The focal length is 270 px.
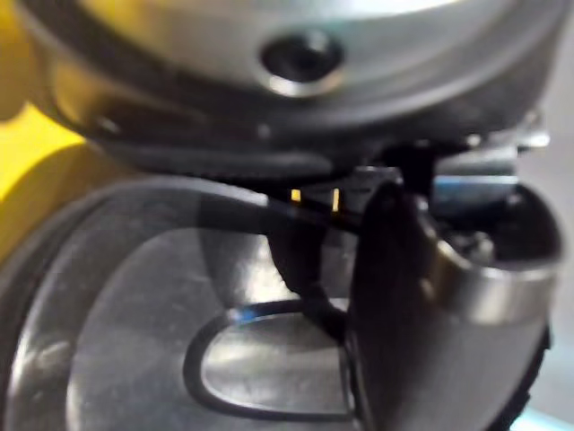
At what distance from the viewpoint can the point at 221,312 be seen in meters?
0.109

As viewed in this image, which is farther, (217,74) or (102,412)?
(102,412)

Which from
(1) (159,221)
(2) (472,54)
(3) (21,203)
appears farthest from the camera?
(1) (159,221)

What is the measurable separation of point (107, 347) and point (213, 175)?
0.073m

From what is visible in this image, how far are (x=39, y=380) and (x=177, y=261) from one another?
64 millimetres

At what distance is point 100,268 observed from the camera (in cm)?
8.3

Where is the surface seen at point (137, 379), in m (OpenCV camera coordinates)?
(-0.059, 0.053, 0.098)

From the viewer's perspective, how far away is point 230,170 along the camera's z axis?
6.7 cm

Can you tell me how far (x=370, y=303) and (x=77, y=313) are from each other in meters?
0.089

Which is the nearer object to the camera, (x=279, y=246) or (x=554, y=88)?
(x=279, y=246)

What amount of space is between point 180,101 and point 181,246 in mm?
57

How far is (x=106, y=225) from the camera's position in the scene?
0.245ft

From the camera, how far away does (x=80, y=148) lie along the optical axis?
6.5cm

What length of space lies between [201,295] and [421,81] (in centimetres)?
9.8

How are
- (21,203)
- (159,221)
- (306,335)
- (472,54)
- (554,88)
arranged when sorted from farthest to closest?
(554,88) > (306,335) > (159,221) > (21,203) > (472,54)

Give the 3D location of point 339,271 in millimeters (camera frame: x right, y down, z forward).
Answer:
(15, 15, 100)

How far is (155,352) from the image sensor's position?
0.101m

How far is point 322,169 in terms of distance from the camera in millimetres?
65

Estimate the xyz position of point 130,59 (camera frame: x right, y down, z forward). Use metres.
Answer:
(-0.028, -0.029, 0.044)

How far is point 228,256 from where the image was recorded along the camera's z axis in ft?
0.332

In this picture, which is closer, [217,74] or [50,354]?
[217,74]

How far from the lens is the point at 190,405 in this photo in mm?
108

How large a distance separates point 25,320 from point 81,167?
0.191ft
